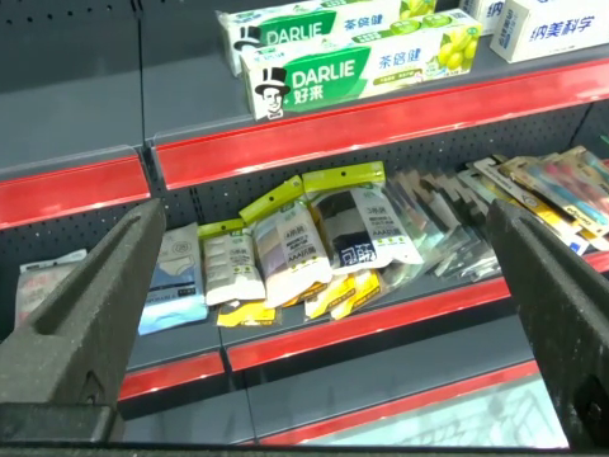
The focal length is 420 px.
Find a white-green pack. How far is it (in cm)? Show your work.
Position in the image: (300, 20)
Opposite edges: (224, 44), (397, 20)
Size in pixels = √((397 - 224)² + (44 - 20)²) = 175 px
Actual size ≈ 18.3 cm
Depth = focal length × actual size / size in pixels = 420 × 18.3 / 175 = 43.9 cm
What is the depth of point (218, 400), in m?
0.996
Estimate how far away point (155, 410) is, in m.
0.988
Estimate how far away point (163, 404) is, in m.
0.993
